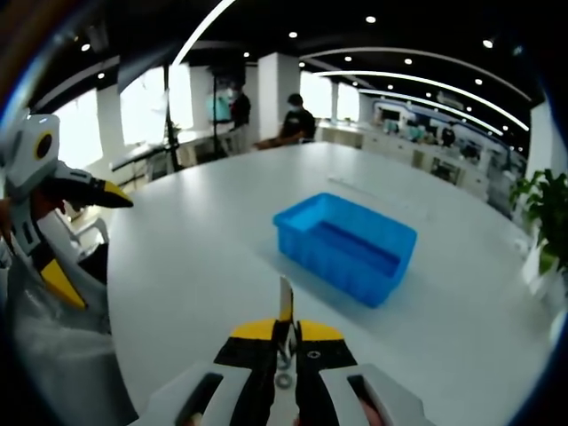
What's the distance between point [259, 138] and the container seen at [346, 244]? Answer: 4399 mm
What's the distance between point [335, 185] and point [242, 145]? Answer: 2127 mm
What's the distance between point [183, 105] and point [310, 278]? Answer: 4494 mm
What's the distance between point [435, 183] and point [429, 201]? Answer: 289 mm
